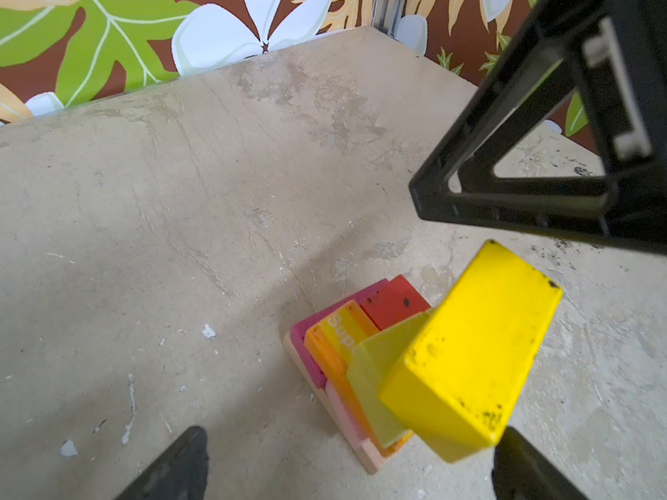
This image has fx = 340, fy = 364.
Query: Relative to the claw's center line in the wrist camera, how far up or down is the tilted yellow block at <472, 354> in metres?
Result: Up: 0.023m.
Query: How far ahead, along the approach direction, is the tilted yellow block at <472, 354> from the gripper fingers in metres?
Result: Approximately 0.010m.
Query: Does the tilted yellow block at <472, 354> lie left or right of the jaws?
Result: Right.
